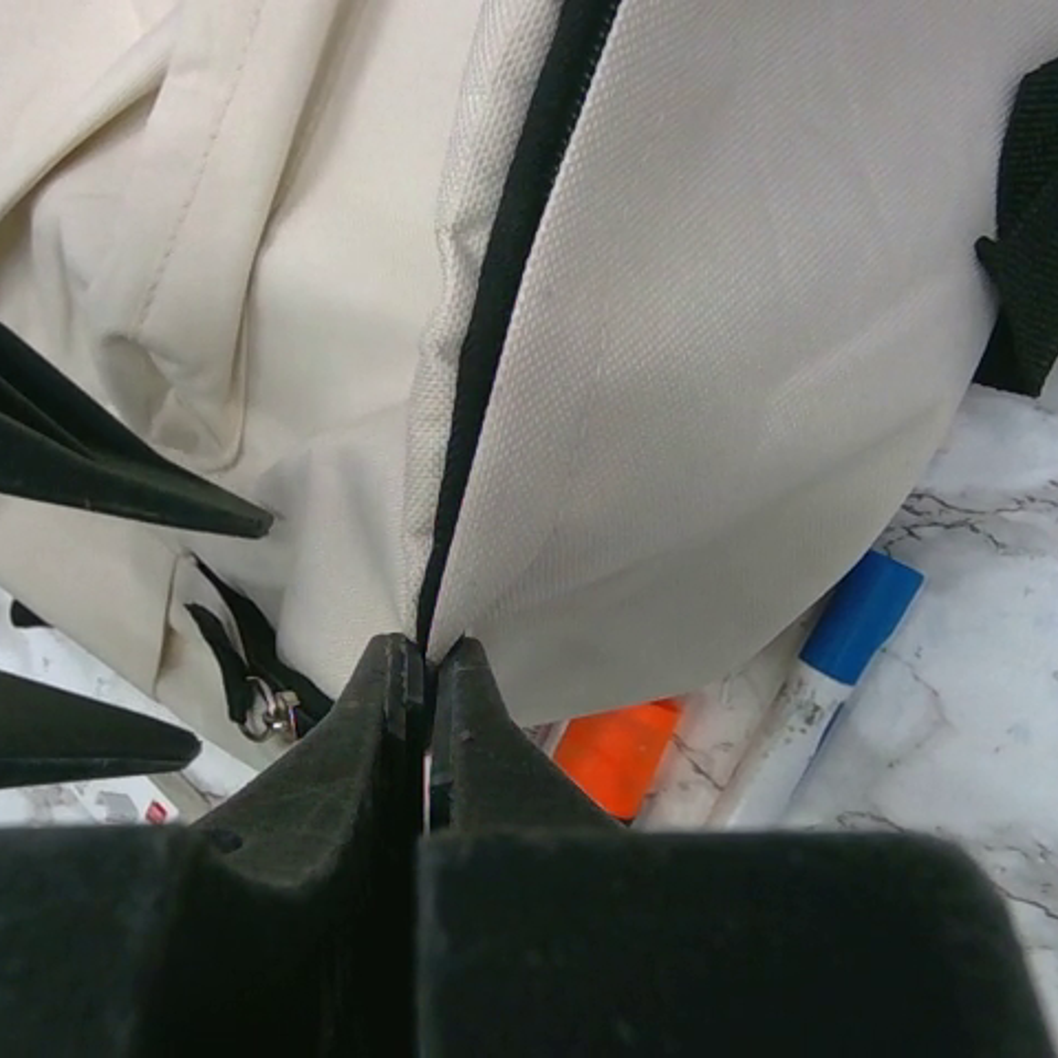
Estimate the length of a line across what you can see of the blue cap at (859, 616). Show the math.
Real size ≈ 3.1 cm
Opposite edges: (826, 673), (894, 559)
Size in the image = √((894 − 826)² + (673 − 559)²) = 133 px
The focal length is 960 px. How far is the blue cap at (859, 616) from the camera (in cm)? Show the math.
Distance = focal length × real size ÷ size in the image = 960 × 3.1 ÷ 133 = 22.4 cm
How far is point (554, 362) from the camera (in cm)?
12.5
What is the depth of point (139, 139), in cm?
25.4
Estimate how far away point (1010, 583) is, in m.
0.220
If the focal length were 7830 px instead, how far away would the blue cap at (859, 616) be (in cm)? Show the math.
Distance = focal length × real size ÷ size in the image = 7830 × 3.1 ÷ 133 = 182.5 cm
